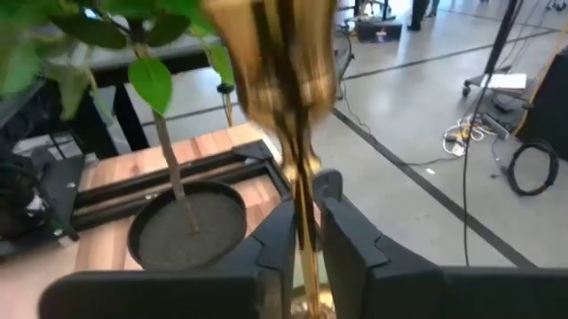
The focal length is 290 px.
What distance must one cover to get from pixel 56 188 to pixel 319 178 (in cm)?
42.2

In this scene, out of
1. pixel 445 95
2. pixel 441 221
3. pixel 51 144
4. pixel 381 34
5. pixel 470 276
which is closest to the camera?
pixel 470 276

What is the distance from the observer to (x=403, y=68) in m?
2.998

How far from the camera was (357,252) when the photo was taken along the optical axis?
0.069 m

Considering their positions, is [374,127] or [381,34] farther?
[381,34]

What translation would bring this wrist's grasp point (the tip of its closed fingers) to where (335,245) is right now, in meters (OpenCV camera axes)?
(0.005, 0.007, -0.023)

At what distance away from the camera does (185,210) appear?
0.937ft

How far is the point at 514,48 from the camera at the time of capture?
2.922 meters

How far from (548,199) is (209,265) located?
6.225 ft

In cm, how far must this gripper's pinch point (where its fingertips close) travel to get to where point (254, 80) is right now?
5.6

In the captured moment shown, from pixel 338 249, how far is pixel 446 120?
2.435m

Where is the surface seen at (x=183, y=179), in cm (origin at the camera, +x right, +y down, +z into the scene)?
(-16.5, 3.0, 48.5)

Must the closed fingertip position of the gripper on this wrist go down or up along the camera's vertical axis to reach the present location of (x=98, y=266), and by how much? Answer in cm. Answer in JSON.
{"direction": "down", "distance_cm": 11.8}

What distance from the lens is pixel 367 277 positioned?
6.4cm

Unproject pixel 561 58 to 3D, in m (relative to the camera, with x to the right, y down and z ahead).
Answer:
(1.460, -0.536, 1.492)

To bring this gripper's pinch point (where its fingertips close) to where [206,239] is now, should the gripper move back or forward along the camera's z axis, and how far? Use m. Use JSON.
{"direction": "forward", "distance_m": 0.183}

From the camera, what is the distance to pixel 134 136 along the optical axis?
1190 millimetres

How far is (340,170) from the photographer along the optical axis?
5.891 ft

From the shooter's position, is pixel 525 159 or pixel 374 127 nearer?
pixel 525 159

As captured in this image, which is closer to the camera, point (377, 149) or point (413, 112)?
point (377, 149)

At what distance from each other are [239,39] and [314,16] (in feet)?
0.061

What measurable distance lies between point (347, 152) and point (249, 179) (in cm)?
153.4

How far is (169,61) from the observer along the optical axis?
0.653 m

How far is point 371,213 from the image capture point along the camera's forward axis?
1.506 meters

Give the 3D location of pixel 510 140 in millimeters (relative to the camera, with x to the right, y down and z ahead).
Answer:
(1500, -138, 1864)

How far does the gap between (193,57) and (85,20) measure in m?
0.591

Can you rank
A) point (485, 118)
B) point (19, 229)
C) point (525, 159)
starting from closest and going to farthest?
point (19, 229), point (525, 159), point (485, 118)
